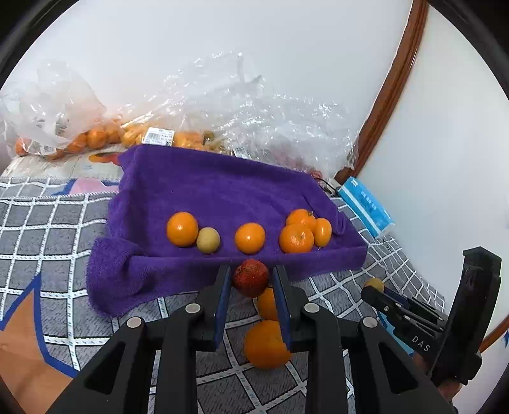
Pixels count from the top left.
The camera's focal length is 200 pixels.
Operator: Planning a pinch grasp: is the small red fruit narrower than the 50 mm finger gap?
Options: Yes | No
Robot: Yes
Operator: Need to know the nearer one: the small orange at 181,226 or the blue tissue pack at 377,220.
Options: the small orange | the blue tissue pack
Robot: the small orange
